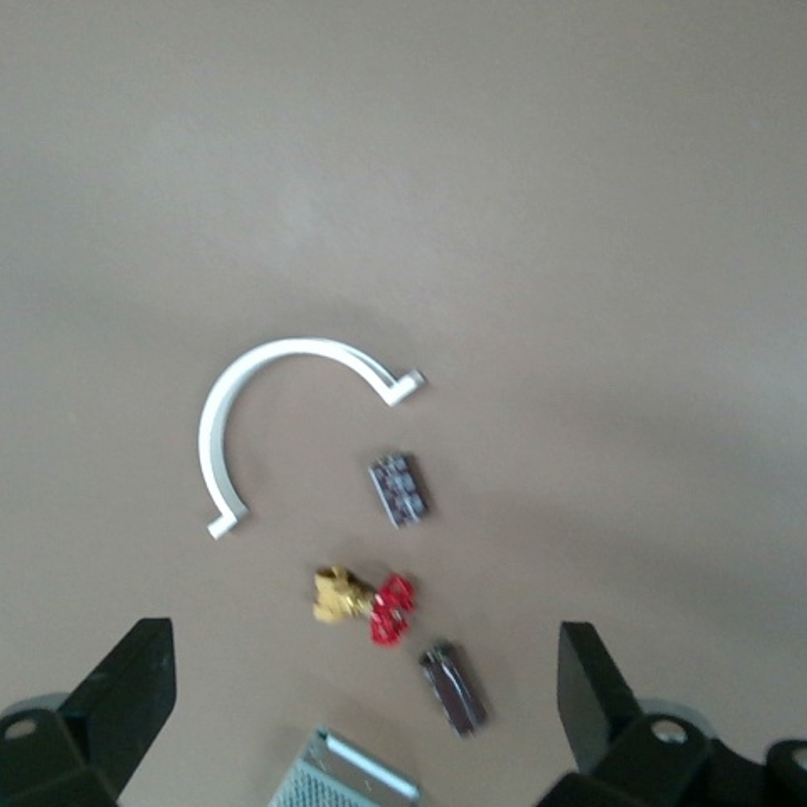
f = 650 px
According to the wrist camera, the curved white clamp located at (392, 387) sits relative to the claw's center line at 5.2 centimetres up.
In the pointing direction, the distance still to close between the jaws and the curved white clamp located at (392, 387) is 30.1 centimetres.
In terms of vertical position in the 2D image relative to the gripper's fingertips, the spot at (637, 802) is further down.
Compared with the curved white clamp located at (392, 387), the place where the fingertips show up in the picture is lower.
